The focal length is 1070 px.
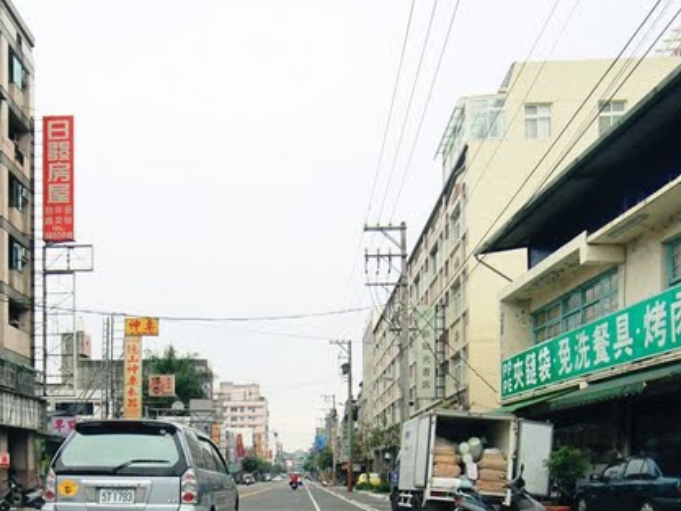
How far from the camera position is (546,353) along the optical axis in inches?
1166

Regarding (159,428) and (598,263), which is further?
(598,263)

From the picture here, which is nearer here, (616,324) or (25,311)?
(616,324)

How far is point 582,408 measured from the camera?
31.0 metres

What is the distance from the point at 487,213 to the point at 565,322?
17659 mm

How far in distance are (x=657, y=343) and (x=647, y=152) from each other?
5.86 m

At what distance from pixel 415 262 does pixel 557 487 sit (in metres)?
55.2

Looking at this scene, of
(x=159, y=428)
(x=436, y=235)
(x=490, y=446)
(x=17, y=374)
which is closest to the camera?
(x=159, y=428)

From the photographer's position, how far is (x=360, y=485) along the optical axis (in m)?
66.5

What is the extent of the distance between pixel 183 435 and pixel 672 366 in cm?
1243

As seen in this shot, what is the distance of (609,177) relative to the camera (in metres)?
27.9

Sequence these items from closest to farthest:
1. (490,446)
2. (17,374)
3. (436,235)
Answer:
(490,446)
(17,374)
(436,235)

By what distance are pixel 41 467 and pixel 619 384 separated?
120 feet

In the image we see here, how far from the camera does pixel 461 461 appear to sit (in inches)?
905

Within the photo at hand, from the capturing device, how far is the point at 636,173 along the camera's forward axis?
2716 cm

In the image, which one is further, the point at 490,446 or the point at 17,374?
the point at 17,374

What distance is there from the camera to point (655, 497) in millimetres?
21465

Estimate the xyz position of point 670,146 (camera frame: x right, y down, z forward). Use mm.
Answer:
(7409, -2462, 24902)

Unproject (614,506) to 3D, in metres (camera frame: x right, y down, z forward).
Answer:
(5.88, 5.43, 23.52)

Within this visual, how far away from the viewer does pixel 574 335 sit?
89.4 feet

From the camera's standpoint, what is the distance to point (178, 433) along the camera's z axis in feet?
38.8

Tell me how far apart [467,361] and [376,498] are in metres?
7.75

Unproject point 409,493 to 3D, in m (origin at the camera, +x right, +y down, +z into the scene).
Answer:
(1.54, 5.43, 24.50)
